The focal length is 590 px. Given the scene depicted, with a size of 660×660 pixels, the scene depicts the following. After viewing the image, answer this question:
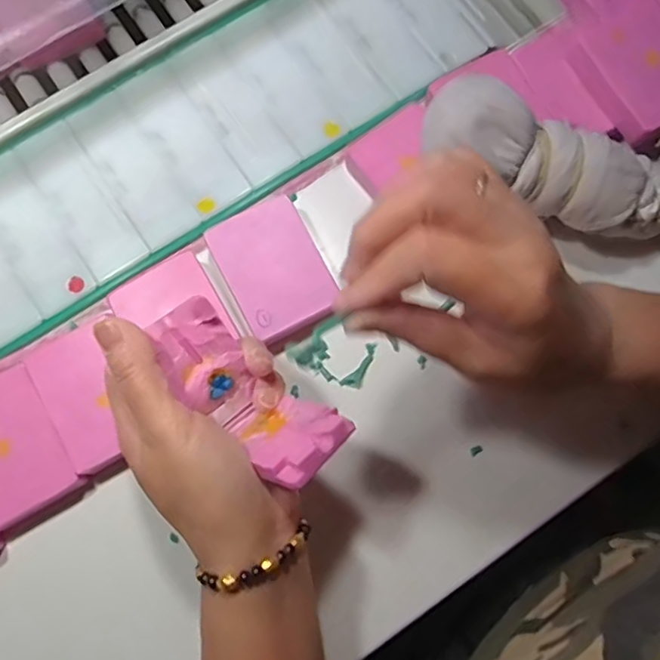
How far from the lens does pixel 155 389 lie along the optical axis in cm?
26.1

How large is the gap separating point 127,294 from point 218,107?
0.14 meters

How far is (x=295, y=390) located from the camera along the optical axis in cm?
35.7

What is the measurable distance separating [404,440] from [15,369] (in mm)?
233

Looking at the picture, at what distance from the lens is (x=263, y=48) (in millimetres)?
398

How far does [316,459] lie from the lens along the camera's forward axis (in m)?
0.26

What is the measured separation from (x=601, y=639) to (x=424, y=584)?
99mm

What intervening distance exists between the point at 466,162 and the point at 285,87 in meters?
0.21

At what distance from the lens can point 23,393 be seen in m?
0.34

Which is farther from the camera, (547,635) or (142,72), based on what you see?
(142,72)

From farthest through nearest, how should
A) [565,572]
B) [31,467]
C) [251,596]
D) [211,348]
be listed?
[565,572] → [31,467] → [211,348] → [251,596]

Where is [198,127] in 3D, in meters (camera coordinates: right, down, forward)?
(-0.086, -0.133, 0.386)

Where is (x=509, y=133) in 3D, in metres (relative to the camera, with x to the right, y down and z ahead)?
(0.094, -0.103, 0.308)

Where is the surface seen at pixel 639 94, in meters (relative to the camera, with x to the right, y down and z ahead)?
(0.185, -0.142, 0.353)

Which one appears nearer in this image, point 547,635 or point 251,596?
point 251,596

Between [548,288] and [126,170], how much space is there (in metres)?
0.28

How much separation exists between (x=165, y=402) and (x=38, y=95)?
27.3 centimetres

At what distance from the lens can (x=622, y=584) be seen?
0.29 m

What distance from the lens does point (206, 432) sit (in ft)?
0.86

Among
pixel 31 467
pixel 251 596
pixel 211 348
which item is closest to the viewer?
pixel 251 596

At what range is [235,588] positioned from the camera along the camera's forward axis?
25.4cm

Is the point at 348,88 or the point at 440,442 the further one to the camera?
the point at 348,88

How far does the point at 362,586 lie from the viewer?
0.34m
